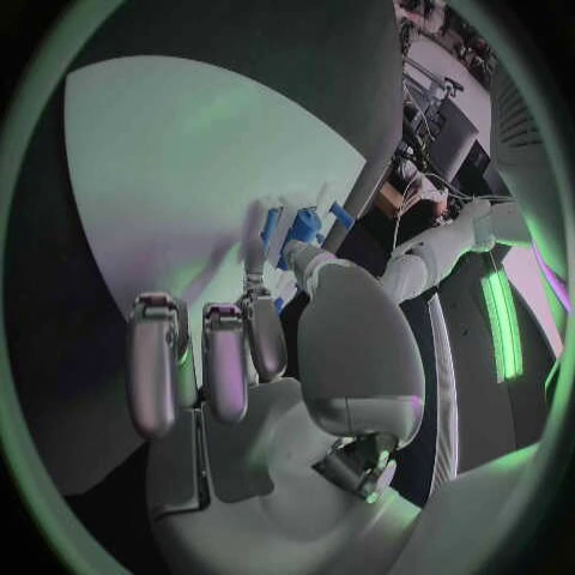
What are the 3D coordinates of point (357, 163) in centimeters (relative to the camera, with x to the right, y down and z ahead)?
(13.4, -18.1, 24.0)

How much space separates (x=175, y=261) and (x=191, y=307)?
0.167 feet

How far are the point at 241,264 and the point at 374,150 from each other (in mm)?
349

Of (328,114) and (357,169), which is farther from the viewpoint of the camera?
(357,169)

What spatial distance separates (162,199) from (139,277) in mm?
41

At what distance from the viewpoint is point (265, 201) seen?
0.410 ft

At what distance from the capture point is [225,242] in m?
0.123

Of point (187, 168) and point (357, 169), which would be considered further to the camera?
point (357, 169)

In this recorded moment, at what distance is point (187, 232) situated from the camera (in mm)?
88

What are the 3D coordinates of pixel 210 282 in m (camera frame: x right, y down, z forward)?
(-0.066, -0.004, 0.136)

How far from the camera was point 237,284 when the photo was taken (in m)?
0.178

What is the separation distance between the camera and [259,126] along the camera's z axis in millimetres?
80

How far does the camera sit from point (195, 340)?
172mm

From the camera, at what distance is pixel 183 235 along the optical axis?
8.7cm

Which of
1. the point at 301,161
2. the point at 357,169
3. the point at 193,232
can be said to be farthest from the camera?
the point at 357,169

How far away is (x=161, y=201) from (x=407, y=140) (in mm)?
857

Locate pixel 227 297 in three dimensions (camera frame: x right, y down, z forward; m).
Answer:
(-0.064, 0.009, 0.176)

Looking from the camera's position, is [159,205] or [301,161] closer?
[159,205]

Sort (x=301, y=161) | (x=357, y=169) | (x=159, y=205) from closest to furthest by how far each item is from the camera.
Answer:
(x=159, y=205), (x=301, y=161), (x=357, y=169)

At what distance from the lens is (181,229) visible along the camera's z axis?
83mm

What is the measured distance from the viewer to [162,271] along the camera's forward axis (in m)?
0.087

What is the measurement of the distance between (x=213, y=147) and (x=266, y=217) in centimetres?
6.1

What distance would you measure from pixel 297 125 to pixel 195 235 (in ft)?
0.326
